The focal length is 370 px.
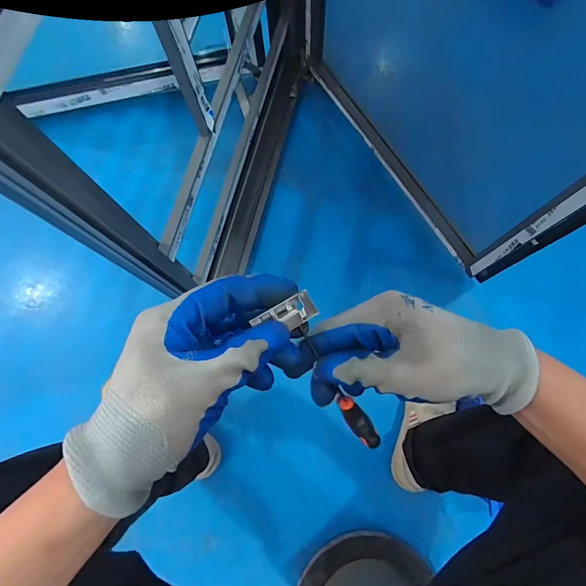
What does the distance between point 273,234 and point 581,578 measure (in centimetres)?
69.1

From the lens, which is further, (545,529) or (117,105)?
(117,105)

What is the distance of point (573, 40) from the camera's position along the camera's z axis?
3.232 feet

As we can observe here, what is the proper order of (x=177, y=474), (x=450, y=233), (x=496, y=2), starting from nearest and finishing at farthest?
(x=177, y=474) < (x=450, y=233) < (x=496, y=2)

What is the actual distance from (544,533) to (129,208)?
3.121 ft

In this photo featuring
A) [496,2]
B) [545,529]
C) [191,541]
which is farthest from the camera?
[496,2]

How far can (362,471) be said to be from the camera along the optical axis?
70.9 cm

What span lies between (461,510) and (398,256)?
49.8 cm

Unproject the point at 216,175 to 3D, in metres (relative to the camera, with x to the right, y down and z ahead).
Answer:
(-0.181, -0.279, 0.862)

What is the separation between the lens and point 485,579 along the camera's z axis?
0.33 metres

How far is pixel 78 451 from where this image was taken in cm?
19.5

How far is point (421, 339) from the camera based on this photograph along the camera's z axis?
0.769ft

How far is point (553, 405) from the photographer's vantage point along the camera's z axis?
0.23 m

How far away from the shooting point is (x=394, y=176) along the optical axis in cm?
79.7

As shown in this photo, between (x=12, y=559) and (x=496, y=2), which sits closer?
(x=12, y=559)

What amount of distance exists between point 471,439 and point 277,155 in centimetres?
68.9

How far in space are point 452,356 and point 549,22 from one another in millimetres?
1256

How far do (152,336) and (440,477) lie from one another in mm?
527

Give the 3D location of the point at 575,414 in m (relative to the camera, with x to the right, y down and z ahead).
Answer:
(0.173, 0.074, 0.222)

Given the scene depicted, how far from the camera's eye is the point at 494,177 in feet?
3.87

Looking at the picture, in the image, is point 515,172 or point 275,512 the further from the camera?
point 515,172

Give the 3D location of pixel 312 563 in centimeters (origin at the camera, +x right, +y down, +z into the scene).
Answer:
(3.5, 48.1, 66.2)

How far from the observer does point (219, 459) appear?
701mm
